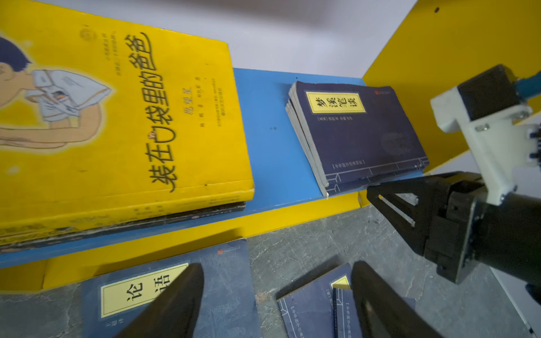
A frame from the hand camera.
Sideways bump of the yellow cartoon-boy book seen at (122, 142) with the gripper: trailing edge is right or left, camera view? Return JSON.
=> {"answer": "right"}
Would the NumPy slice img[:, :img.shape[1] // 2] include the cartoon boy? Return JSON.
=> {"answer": "yes"}
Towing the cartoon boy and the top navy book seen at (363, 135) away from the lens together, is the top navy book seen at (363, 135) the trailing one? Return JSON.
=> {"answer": "no"}
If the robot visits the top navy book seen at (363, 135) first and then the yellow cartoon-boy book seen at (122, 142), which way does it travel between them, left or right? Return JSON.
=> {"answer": "left"}
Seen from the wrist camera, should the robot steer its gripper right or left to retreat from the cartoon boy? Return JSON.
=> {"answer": "right"}
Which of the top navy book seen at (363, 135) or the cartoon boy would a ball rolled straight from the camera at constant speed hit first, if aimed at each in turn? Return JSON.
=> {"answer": "the cartoon boy"}
